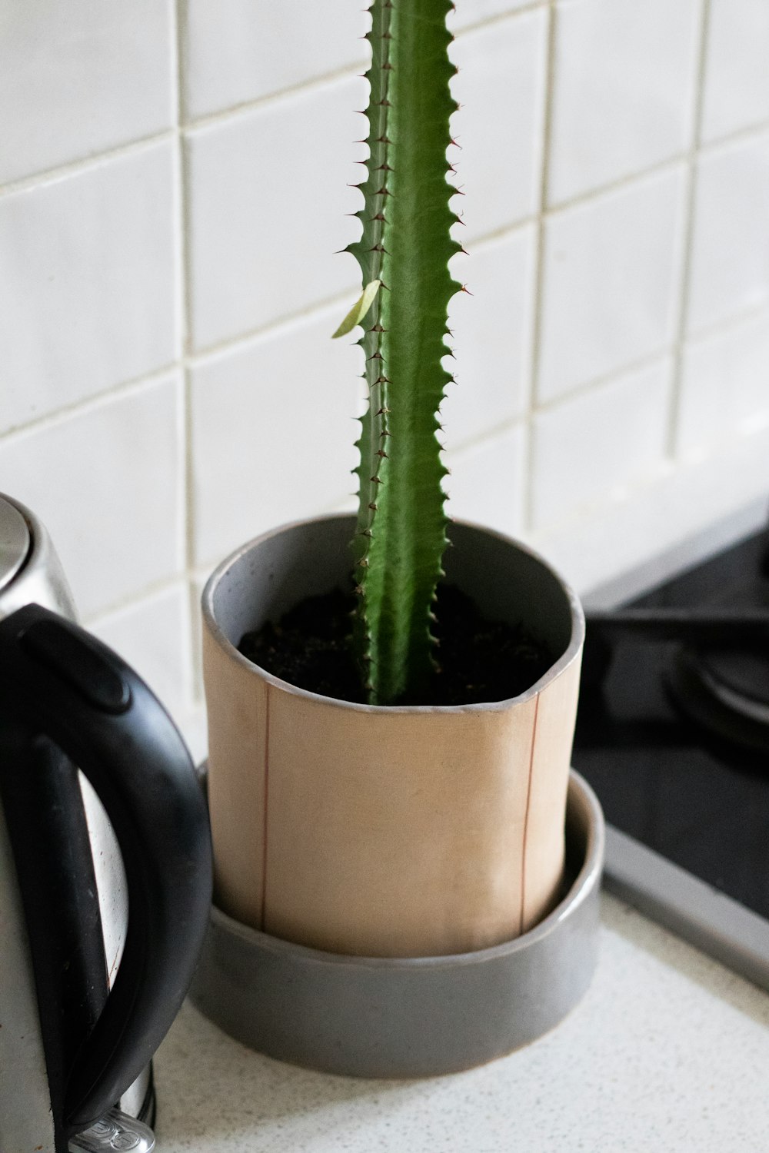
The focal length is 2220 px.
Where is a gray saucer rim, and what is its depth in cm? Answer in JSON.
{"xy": [522, 942], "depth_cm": 78.1}
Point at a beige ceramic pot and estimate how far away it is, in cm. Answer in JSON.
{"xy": [386, 772], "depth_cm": 72.6}
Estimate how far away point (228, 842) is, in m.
0.788
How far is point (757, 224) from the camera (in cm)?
110.2
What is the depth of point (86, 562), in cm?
86.3
